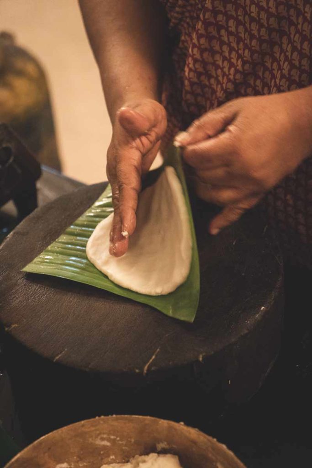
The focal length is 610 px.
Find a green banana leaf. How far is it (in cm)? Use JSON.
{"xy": [85, 273], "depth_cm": 70.5}
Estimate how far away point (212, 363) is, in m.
0.621
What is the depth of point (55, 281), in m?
0.713
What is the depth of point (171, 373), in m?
0.612
